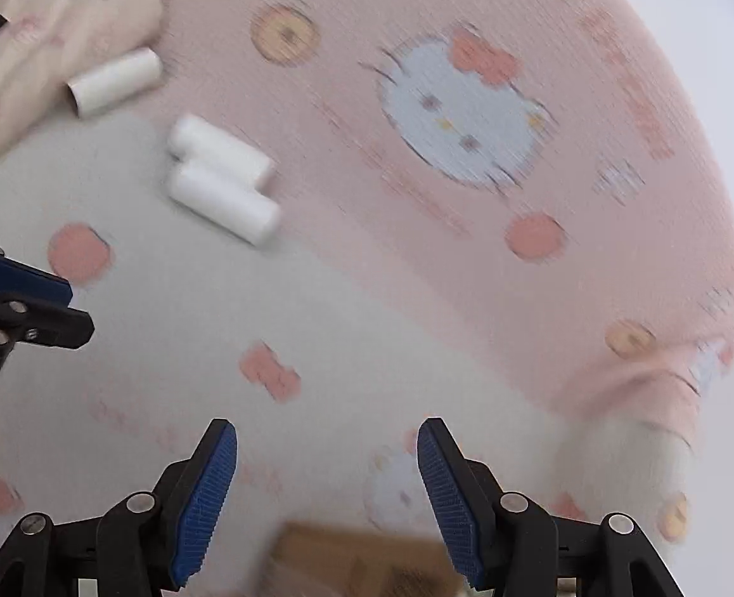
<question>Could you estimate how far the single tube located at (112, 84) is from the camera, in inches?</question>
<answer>about 9.7 in</answer>
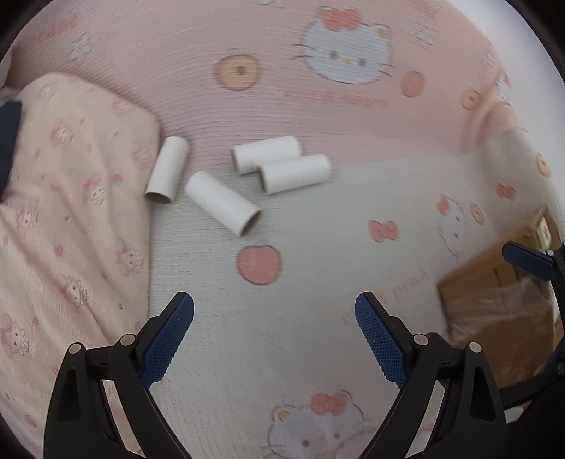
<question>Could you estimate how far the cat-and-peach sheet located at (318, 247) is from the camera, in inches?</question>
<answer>about 11.3 in</answer>
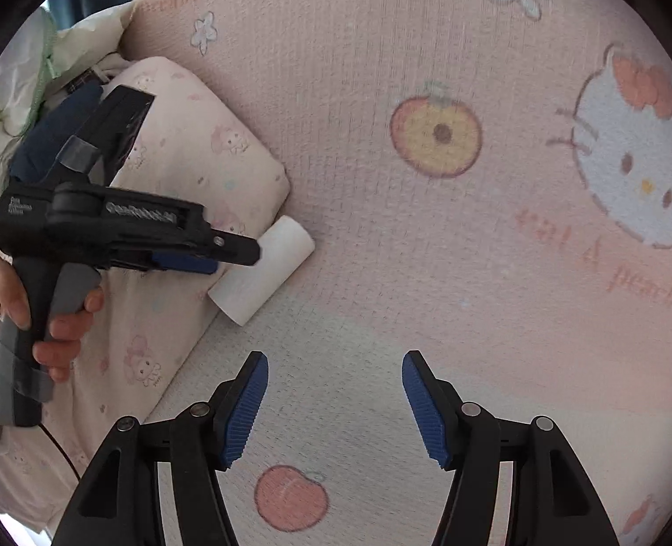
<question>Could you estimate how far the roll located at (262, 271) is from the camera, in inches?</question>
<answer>about 8.9 in</answer>
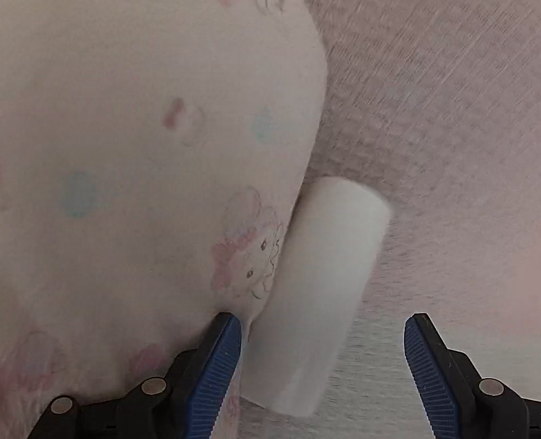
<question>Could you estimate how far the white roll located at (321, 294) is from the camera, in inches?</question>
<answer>about 4.9 in</answer>
